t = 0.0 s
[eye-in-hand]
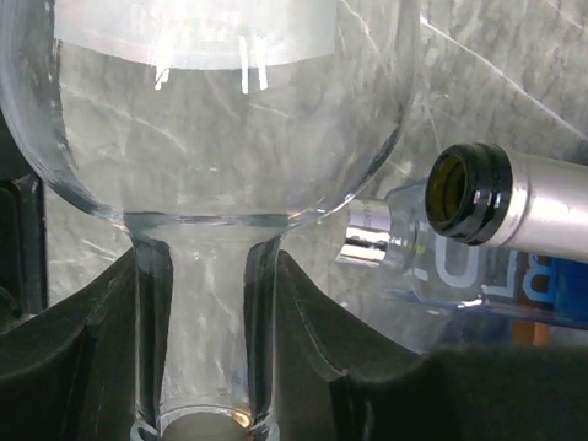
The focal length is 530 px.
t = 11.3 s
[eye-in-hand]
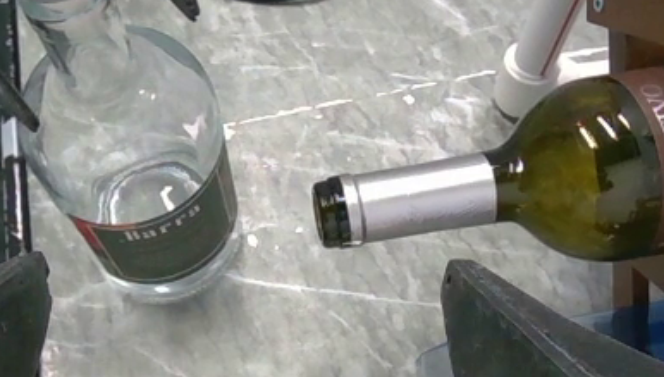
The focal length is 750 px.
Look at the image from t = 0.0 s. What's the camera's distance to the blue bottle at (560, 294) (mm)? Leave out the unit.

310

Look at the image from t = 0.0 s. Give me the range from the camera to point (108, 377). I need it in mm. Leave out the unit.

89

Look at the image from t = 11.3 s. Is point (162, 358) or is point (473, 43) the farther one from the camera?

point (473, 43)

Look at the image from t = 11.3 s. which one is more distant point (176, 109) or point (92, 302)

point (92, 302)

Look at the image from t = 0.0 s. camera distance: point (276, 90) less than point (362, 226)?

yep

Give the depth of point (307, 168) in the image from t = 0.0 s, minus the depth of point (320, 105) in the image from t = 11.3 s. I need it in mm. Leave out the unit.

-400

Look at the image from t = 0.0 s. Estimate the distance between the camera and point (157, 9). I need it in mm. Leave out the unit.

82

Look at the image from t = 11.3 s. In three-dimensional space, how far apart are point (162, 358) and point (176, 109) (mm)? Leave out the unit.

166

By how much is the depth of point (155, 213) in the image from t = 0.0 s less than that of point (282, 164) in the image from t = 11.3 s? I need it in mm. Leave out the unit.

381

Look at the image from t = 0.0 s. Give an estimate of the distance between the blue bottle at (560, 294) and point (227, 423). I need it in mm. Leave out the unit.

252

